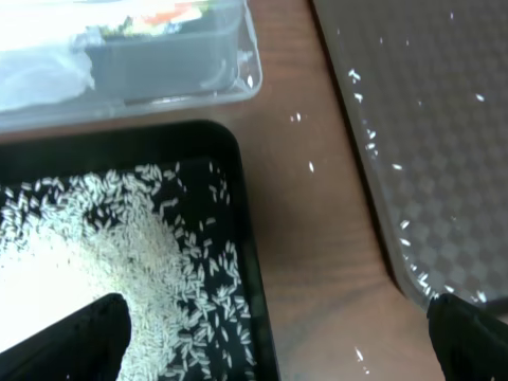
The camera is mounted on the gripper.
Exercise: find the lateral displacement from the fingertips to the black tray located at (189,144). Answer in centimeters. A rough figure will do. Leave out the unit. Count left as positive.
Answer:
6
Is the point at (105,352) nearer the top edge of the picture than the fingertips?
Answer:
no
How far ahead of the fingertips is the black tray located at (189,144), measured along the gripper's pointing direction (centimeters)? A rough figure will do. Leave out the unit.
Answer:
16
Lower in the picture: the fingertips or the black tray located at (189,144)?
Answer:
the fingertips
